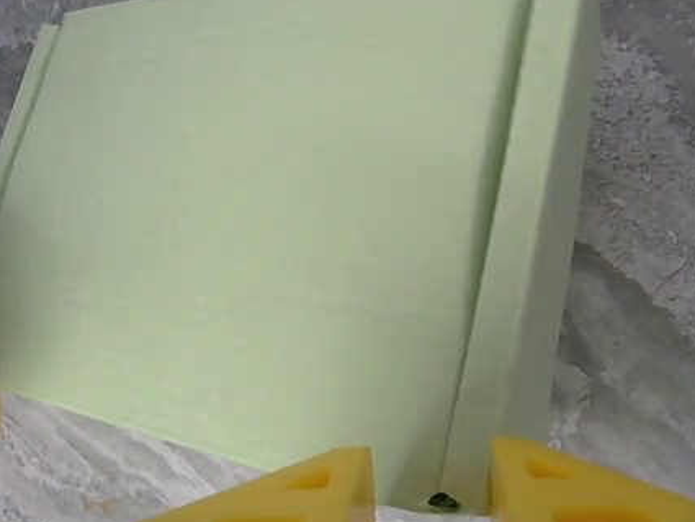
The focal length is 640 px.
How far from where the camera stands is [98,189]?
0.160 metres

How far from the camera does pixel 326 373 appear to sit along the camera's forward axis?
0.113 metres

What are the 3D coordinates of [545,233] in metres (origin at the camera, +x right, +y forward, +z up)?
(0.034, 0.106, 0.005)

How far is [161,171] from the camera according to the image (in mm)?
149

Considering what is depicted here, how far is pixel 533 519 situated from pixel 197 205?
98 mm

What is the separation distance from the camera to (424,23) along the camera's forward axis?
11.9 cm

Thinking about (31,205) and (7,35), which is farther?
(7,35)

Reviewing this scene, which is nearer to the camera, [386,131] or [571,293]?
[386,131]

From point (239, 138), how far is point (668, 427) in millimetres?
120

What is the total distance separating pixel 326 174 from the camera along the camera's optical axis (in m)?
0.124

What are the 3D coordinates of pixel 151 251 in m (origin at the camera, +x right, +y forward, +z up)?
(-0.042, 0.144, 0.002)

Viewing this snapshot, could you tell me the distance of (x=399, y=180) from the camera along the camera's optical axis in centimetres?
11.4

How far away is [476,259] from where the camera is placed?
104mm

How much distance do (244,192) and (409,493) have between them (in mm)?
68

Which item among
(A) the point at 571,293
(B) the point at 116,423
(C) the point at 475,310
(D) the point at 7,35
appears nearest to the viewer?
(C) the point at 475,310

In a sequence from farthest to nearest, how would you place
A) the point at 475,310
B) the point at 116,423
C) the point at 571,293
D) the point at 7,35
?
the point at 7,35 → the point at 571,293 → the point at 116,423 → the point at 475,310

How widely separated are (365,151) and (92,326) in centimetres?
7.5

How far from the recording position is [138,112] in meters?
0.160

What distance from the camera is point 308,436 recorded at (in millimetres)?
112

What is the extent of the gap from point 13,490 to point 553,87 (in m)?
0.214

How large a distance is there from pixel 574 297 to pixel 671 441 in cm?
4.1

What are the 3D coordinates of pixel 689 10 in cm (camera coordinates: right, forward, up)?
(9.0, 15.7, 6.6)
